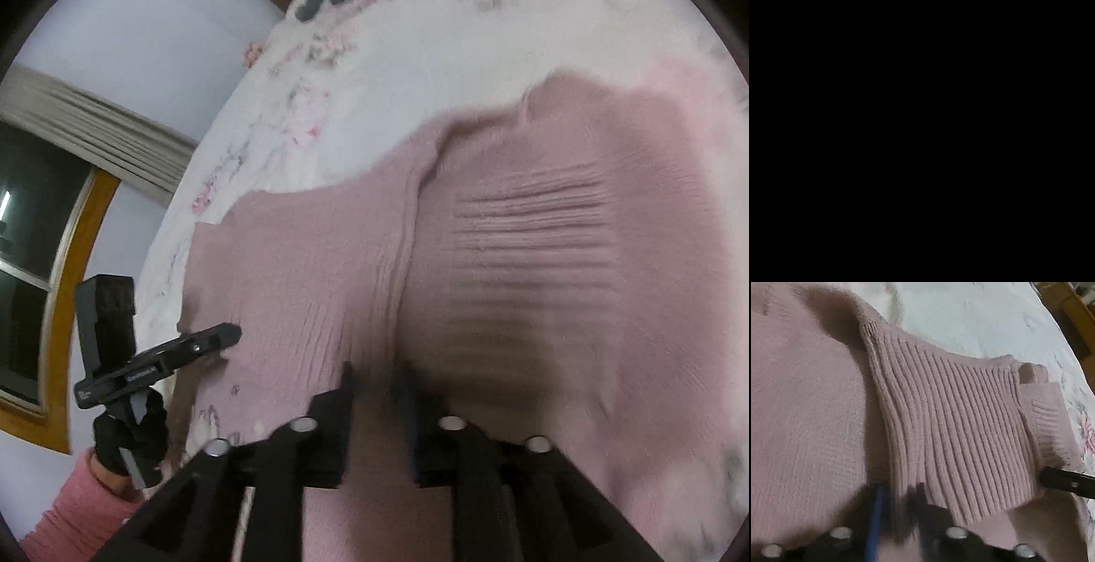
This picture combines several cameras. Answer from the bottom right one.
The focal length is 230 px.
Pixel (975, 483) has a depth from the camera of 154 millimetres.
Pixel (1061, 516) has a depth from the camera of 211 millimetres.
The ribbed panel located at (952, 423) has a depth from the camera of 163 millimetres.
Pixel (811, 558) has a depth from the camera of 57 millimetres.
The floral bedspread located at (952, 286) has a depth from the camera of 314 millimetres.
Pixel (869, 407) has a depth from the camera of 133 millimetres.
